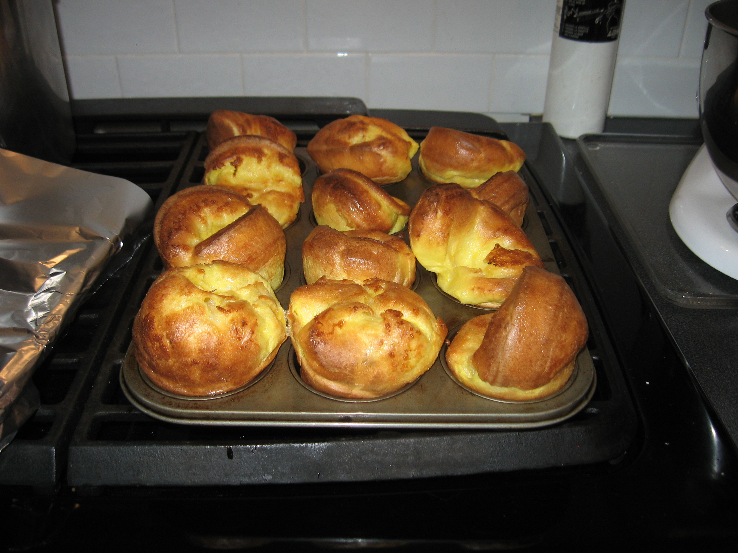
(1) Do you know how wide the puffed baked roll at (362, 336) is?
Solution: roughly 87 mm
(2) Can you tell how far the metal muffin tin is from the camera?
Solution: Maybe 433 mm.
